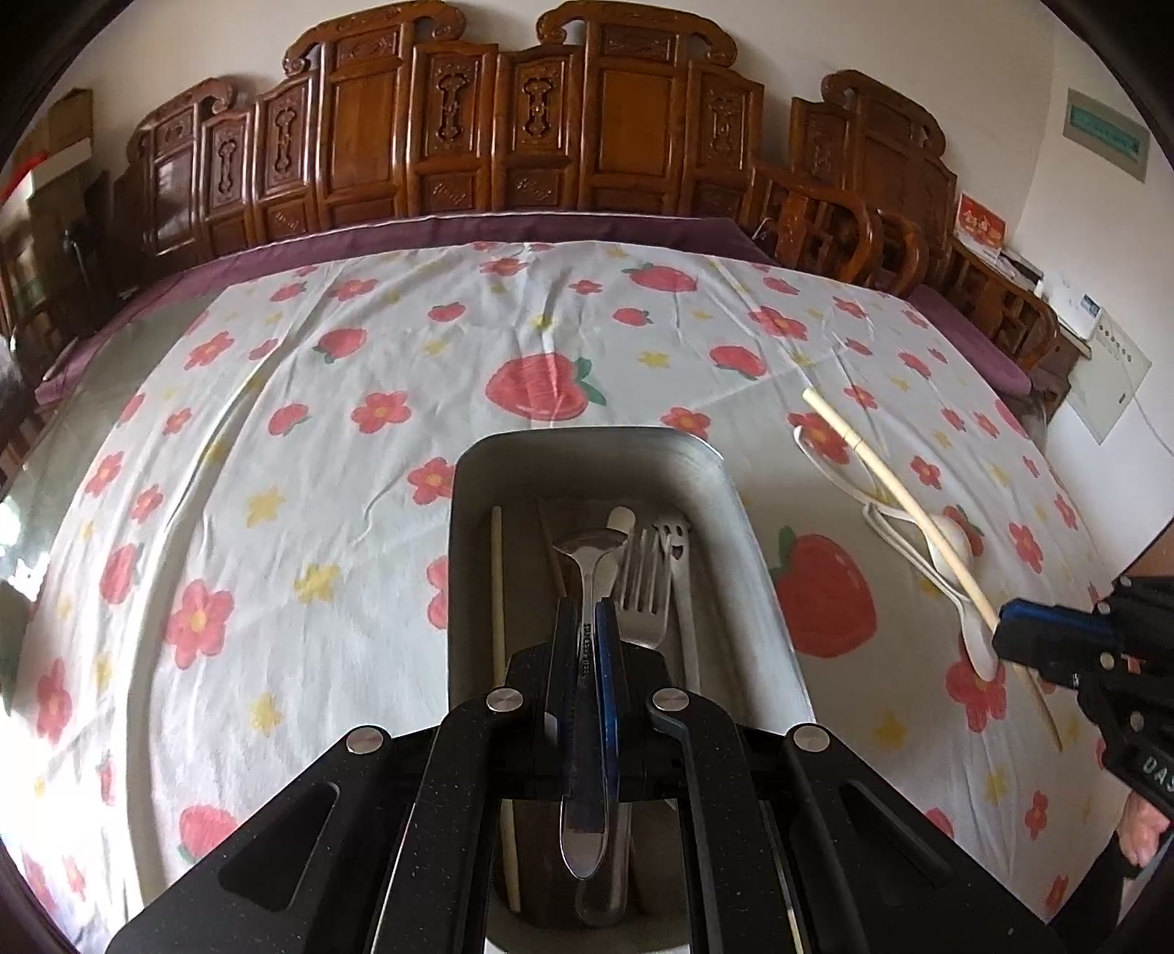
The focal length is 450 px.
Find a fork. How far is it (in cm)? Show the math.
Position in the image: (642, 588)
Endpoints: (616, 586), (670, 590)
Apparent size = √((670 - 616)² + (590 - 586)²) = 54 px
Actual size ≈ 2.7 cm
Distance from the camera = focal length × actual size / apparent size = 450 × 2.7 / 54 = 22.5 cm
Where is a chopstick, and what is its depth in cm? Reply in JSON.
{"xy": [813, 395], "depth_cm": 33.6}
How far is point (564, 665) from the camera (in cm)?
9.1
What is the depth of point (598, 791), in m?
0.077
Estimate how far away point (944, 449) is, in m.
0.322
